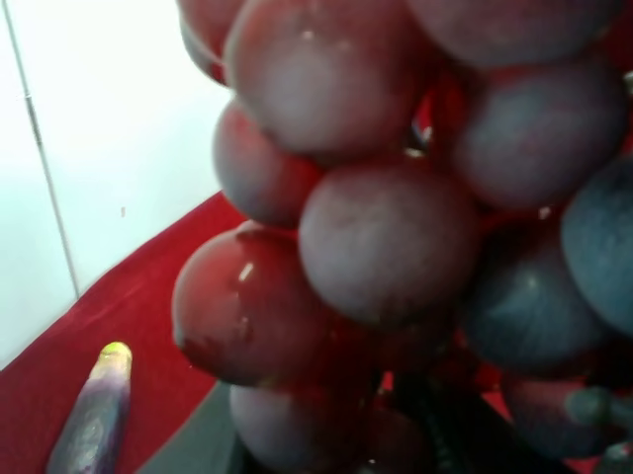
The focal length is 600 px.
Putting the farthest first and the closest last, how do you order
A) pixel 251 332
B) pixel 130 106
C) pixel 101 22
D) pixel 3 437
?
pixel 130 106
pixel 101 22
pixel 3 437
pixel 251 332

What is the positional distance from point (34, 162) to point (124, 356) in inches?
7.15

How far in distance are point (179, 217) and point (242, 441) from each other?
0.660 metres

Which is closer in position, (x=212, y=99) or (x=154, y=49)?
(x=154, y=49)

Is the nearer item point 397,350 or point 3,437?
point 397,350

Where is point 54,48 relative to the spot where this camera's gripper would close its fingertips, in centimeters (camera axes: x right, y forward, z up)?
(-22.1, 38.0, 18.4)

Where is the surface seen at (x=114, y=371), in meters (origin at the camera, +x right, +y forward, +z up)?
(-0.165, 0.490, -0.108)

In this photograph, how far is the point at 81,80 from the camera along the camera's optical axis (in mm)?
534

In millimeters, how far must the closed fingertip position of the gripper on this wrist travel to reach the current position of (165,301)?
507

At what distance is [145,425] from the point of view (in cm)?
48.4

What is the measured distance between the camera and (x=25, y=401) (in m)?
0.498

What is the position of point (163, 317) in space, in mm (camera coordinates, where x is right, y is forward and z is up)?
(-150, 583, -76)

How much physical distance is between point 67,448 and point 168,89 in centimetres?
37.1

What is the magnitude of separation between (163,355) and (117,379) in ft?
0.213

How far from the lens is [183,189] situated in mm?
710

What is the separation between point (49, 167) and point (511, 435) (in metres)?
0.528

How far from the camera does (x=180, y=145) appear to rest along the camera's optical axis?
68.2cm

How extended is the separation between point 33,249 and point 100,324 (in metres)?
0.092

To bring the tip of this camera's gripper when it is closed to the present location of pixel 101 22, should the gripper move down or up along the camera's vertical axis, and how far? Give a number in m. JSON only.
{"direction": "up", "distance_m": 0.218}

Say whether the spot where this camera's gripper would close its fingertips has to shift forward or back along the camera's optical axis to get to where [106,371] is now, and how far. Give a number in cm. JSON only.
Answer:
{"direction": "forward", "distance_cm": 36.7}

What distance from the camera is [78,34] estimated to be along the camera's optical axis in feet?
1.694

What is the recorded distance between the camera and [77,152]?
554 mm

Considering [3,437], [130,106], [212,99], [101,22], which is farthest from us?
[212,99]

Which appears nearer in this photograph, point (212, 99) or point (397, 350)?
point (397, 350)

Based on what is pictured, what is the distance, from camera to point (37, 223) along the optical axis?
537 millimetres

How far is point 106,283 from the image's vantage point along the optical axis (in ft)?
2.025

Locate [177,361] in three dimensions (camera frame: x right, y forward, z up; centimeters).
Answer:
(-12.6, 53.9, -11.0)
